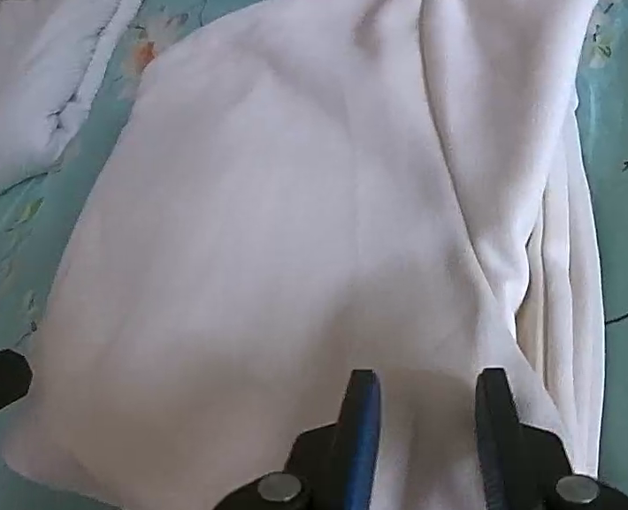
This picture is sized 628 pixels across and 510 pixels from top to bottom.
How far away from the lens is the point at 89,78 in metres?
0.57

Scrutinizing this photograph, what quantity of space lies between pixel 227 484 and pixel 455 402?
7.3 centimetres

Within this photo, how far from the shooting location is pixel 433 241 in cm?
17.2

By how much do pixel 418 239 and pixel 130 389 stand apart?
0.12m

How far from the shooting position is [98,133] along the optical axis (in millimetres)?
486

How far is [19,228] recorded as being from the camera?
0.51 meters

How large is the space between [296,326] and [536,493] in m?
0.11

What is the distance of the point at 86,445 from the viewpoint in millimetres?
178

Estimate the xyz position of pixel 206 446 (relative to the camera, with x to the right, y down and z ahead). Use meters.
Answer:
(-0.036, 0.060, 0.162)

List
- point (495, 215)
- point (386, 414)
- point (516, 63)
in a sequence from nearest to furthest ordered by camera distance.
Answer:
point (386, 414), point (495, 215), point (516, 63)

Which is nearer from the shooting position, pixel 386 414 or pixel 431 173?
pixel 386 414

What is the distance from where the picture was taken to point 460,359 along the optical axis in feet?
0.46

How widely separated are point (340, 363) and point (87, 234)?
0.542 feet

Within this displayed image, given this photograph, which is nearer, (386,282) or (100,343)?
(386,282)

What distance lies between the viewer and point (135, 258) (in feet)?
0.76

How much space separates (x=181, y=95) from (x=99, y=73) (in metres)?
0.35

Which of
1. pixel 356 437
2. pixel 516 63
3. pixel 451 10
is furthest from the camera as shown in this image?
pixel 451 10

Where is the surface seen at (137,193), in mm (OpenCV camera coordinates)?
(-89, -30, 260)

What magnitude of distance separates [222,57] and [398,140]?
0.14 meters

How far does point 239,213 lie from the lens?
0.22m

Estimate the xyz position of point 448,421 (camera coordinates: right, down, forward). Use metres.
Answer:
(0.033, 0.043, 0.130)

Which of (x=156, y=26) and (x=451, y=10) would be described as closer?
(x=451, y=10)

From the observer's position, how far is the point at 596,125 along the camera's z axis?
0.665 ft
